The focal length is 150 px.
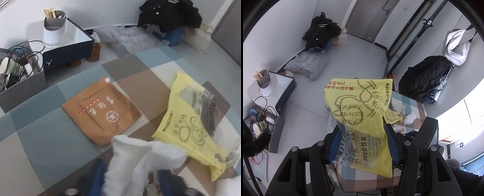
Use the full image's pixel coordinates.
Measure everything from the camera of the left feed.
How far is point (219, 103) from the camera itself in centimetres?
20.8

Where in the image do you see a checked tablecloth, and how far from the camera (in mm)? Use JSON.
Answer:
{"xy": [31, 130], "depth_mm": 123}

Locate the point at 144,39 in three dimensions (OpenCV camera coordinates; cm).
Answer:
(14.7, -38.6, 90.6)

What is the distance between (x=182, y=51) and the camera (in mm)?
1228

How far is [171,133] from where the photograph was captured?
5.12 inches

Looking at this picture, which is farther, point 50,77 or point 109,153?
point 50,77

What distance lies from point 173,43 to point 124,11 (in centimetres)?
50.2

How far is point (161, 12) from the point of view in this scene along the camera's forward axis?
2.680ft

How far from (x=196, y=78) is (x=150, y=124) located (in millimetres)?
138

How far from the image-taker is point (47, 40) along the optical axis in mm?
644

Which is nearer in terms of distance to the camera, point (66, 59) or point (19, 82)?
point (19, 82)

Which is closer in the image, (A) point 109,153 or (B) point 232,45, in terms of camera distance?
(A) point 109,153

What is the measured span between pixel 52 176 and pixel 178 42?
138.9cm

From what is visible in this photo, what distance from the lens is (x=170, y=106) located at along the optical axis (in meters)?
0.153

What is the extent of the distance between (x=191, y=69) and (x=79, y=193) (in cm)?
25.7

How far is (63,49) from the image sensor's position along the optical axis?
561 mm

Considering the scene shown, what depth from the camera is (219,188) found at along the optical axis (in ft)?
0.373

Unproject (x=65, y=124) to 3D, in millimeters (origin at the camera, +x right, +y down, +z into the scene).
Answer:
(-54, 24, 135)

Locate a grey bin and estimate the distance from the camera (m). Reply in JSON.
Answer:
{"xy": [19, 87], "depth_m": 0.528}
